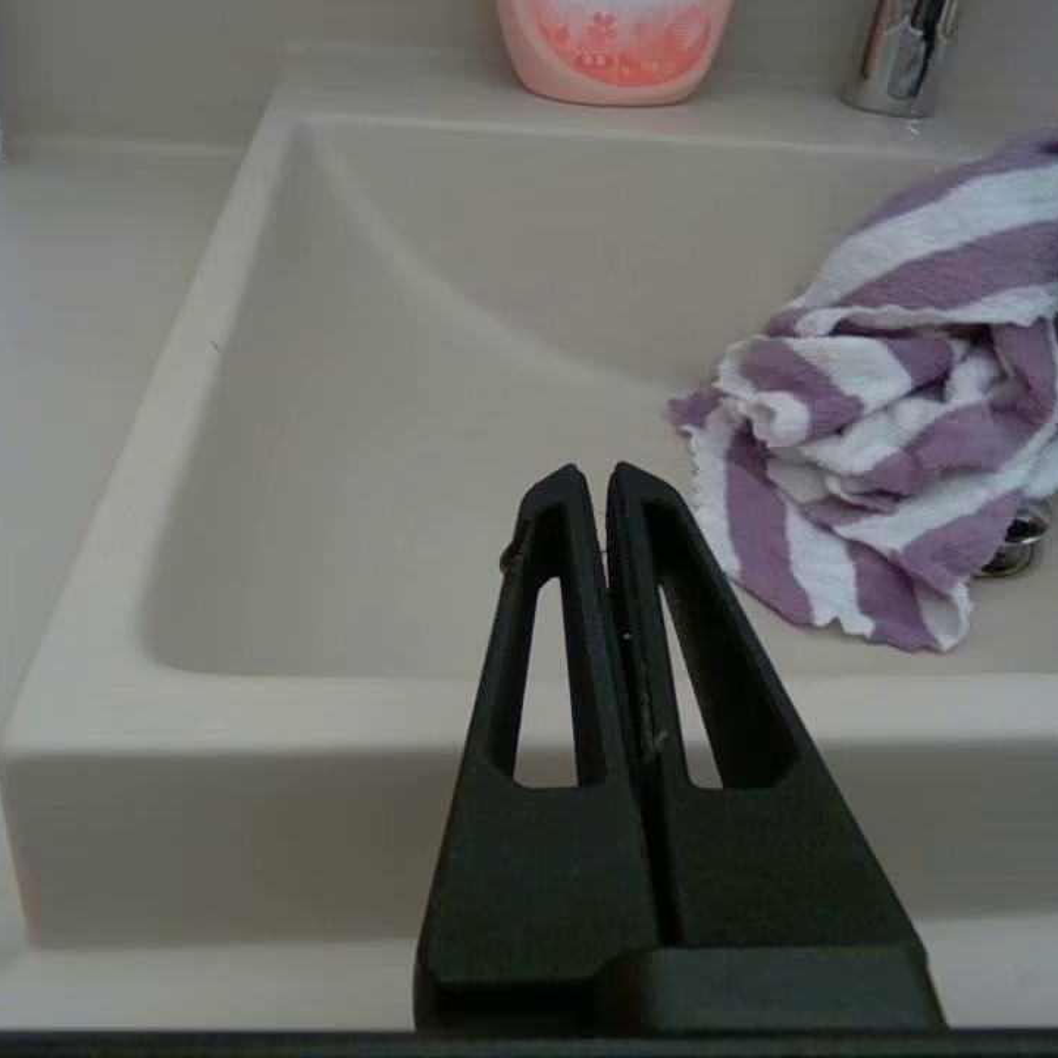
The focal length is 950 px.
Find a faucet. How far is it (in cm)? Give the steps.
Pixel: (894, 78)
Edge pixels: (865, 43), (942, 63)
Span in pixels = √((942 − 865)² + (63 − 43)²) = 80 px
Actual span ≈ 3.8 cm
Distance from the camera = focal length × actual span / span in pixels = 950 × 3.8 / 80 = 45.1 cm
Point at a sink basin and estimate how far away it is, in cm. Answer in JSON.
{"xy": [494, 262], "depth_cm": 42.2}
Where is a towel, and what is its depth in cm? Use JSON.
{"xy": [932, 387], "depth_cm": 33.8}
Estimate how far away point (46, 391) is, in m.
0.317
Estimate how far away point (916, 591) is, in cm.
34.1
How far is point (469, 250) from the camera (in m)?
0.419
